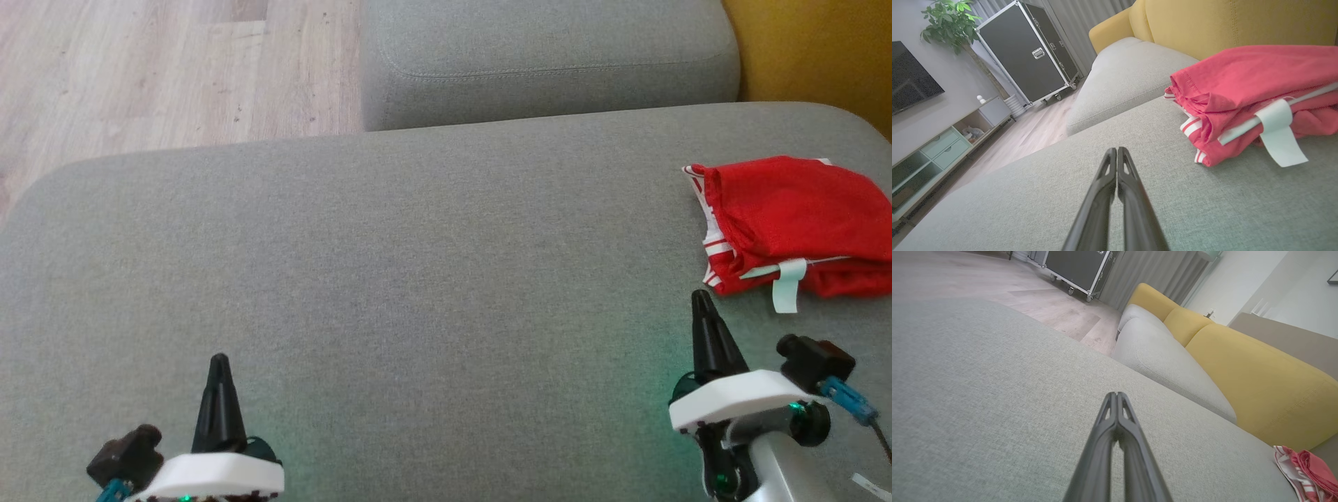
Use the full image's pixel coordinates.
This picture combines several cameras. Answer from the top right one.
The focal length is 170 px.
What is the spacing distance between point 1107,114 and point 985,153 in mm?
2338

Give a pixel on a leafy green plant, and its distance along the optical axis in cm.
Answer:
[947, 22], 228.5 cm

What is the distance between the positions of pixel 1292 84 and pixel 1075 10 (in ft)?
12.201

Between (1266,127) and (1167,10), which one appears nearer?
(1266,127)

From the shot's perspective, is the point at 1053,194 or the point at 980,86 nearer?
the point at 1053,194

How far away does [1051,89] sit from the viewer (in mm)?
2578

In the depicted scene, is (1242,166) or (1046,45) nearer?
(1242,166)

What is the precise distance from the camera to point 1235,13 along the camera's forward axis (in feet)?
1.356

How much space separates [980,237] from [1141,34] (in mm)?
1854

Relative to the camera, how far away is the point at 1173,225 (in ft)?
0.499

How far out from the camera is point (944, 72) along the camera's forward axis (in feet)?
7.709

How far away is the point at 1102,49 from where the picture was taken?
8.325 feet

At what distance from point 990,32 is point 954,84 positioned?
0.993 meters

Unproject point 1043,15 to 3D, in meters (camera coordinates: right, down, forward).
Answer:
(-1.108, -1.918, 2.603)

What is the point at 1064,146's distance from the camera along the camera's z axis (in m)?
0.389

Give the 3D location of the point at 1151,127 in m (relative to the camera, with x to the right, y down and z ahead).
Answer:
(0.060, -0.021, 0.286)

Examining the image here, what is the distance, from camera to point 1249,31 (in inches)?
16.65

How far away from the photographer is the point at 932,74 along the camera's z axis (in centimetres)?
217.7
